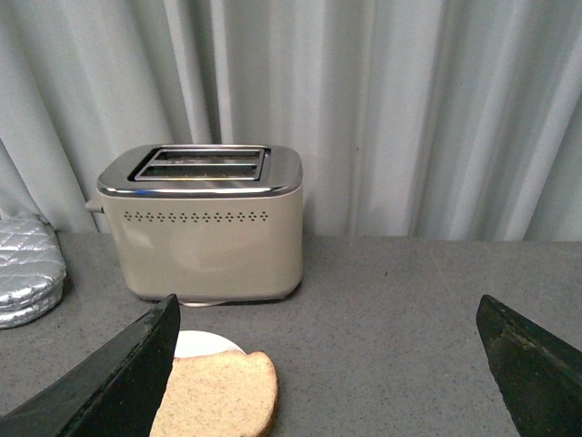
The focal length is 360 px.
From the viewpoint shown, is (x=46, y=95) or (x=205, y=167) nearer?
(x=205, y=167)

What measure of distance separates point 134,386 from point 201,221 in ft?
1.182

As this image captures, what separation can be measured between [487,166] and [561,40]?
0.192 m

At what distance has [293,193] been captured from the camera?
428 mm

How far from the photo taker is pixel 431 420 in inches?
14.27

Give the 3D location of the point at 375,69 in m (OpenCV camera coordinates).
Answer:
(0.130, -0.239, 0.563)

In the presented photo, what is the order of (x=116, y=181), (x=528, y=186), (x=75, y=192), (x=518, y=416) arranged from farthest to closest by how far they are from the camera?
(x=75, y=192) → (x=528, y=186) → (x=116, y=181) → (x=518, y=416)

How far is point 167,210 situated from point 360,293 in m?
0.292

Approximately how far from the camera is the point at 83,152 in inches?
24.77

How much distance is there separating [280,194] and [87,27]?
36.0 centimetres

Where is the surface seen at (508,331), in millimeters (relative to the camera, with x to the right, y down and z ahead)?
(52, 26, 86)

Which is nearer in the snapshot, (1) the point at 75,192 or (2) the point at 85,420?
(2) the point at 85,420

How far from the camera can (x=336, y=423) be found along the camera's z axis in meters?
0.362

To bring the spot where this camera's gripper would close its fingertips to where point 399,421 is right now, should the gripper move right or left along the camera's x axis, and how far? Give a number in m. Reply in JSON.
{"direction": "right", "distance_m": 0.101}

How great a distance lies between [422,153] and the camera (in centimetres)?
59.1

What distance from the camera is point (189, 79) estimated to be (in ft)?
1.774

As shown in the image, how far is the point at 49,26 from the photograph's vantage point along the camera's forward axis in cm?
52.8

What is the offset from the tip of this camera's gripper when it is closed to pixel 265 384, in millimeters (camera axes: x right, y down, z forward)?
(-34, 140, 263)

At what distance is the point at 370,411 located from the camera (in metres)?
0.372

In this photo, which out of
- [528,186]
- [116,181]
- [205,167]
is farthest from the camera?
[528,186]

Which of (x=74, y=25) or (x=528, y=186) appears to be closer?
(x=74, y=25)

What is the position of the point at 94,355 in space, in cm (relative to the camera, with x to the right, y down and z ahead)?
(-4.0, 2.7, 7.3)

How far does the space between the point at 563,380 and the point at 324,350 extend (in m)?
0.388

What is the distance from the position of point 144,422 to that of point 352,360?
381 millimetres

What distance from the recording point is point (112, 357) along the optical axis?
73mm

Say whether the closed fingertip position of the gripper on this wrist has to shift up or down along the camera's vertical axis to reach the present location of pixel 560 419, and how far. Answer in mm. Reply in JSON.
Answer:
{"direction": "down", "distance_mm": 17}

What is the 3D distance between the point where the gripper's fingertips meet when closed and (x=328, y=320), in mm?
398
